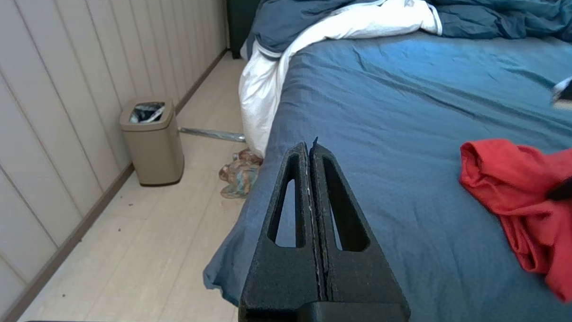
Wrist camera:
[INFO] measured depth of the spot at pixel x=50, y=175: 1.00 metres
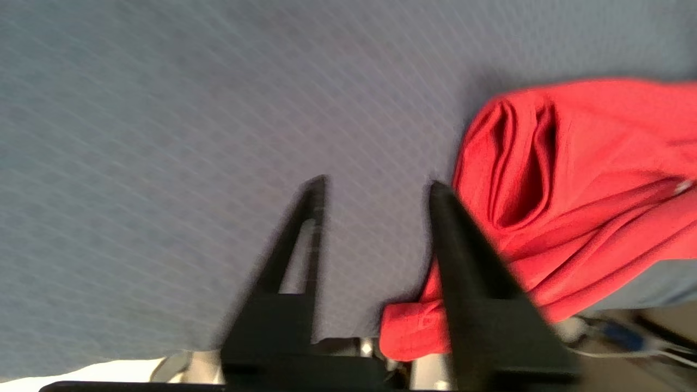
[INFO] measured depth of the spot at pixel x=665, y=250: 0.24 metres
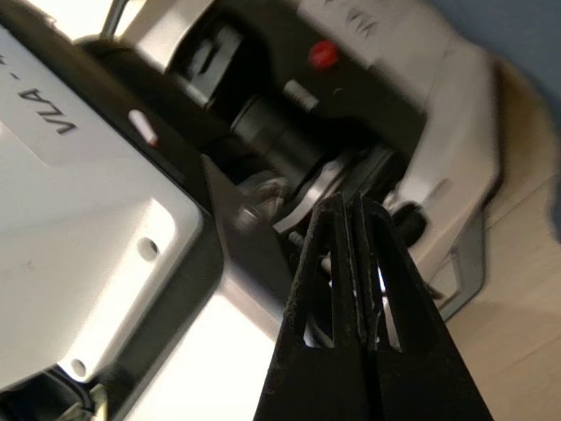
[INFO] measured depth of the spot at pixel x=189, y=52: 0.57 metres
